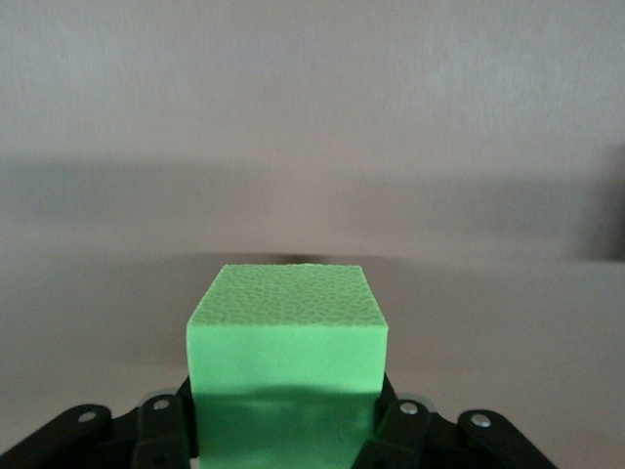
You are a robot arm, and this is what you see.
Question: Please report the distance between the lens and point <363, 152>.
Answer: ~7.3 inches

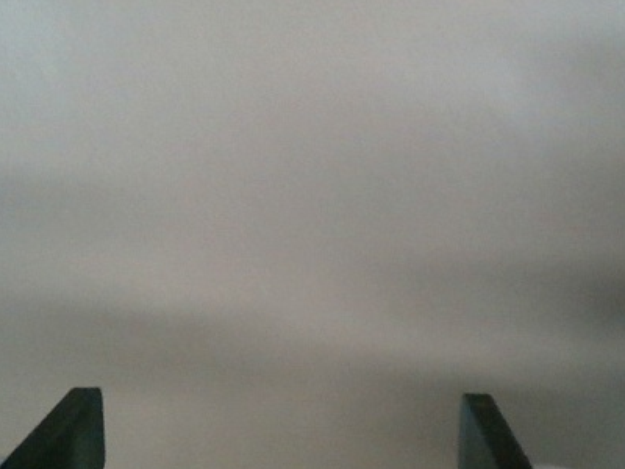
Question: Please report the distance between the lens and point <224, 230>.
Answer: ~11.5 inches

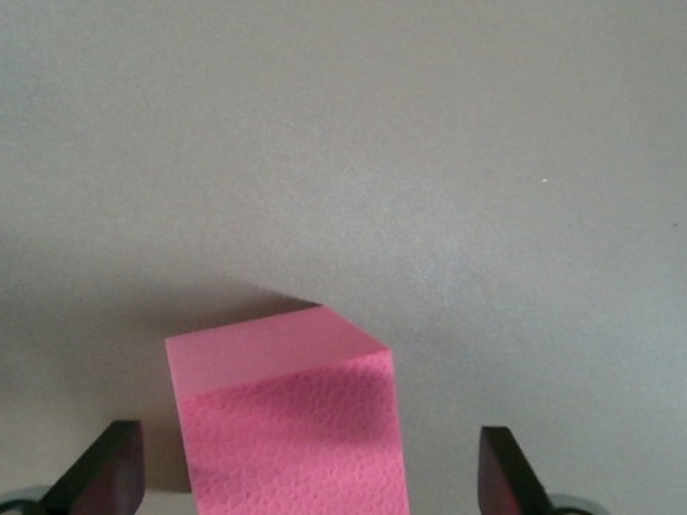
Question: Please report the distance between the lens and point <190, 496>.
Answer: ~8.2 inches

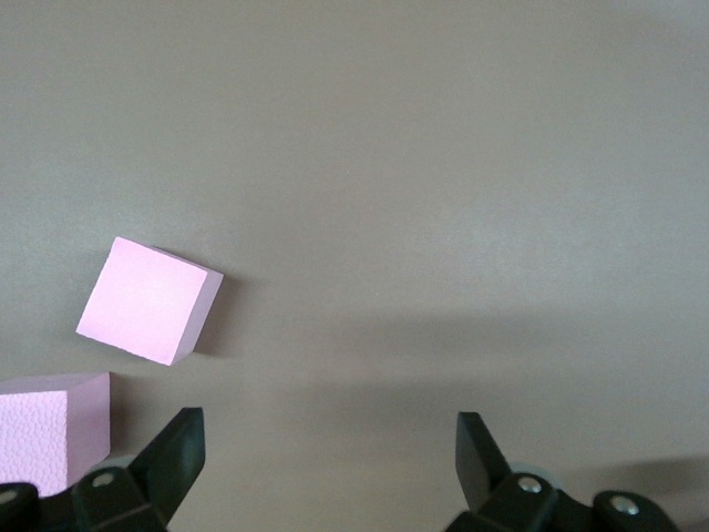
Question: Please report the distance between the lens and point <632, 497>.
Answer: ~3.8 inches

